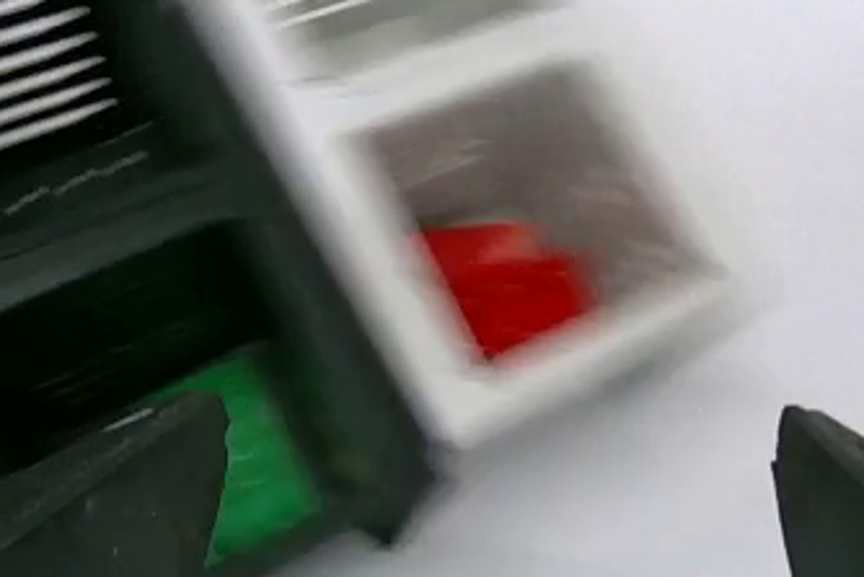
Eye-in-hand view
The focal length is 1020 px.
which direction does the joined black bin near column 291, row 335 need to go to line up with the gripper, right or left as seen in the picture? Right
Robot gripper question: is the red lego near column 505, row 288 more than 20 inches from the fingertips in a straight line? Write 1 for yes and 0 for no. 0
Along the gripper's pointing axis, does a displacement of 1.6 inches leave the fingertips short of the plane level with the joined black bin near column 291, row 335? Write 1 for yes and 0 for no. 1
